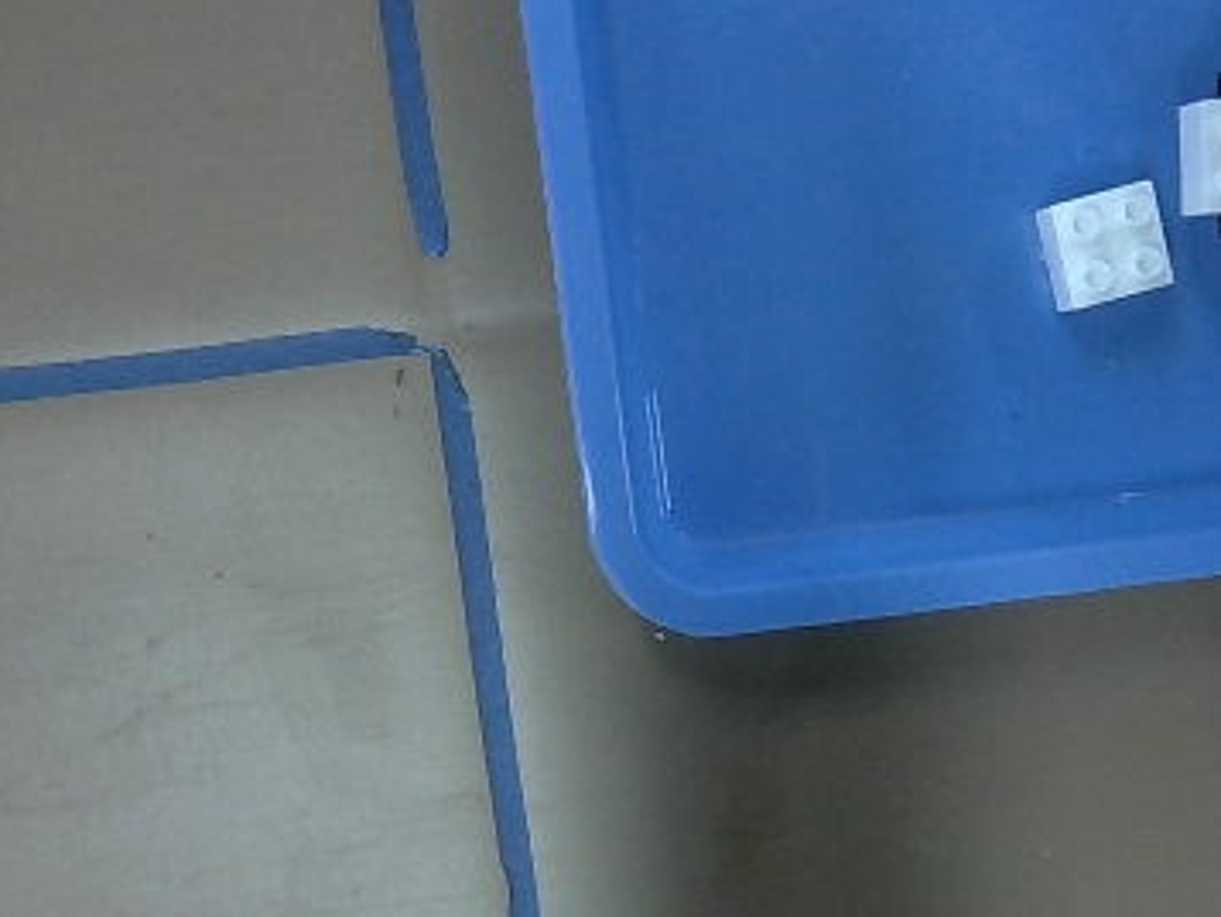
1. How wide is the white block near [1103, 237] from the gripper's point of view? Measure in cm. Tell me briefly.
In reality, the white block near [1103, 237] is 3.6 centimeters wide.
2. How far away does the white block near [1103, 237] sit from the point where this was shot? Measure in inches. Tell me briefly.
The white block near [1103, 237] appears at a camera distance of 18.9 inches.
